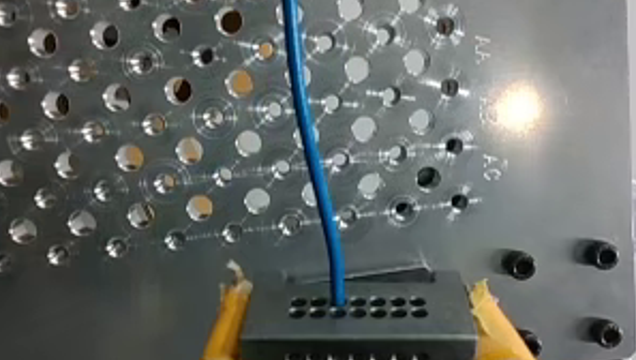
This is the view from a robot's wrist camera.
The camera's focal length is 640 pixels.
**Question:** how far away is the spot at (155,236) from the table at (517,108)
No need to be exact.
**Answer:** 5 inches

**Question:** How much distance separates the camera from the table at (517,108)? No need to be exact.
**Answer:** 9 inches

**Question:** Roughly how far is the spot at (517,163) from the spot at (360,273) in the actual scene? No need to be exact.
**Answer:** 3 inches

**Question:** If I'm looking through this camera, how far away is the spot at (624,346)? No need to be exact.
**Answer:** 9 inches

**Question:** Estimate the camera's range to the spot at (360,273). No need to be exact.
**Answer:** 9 inches

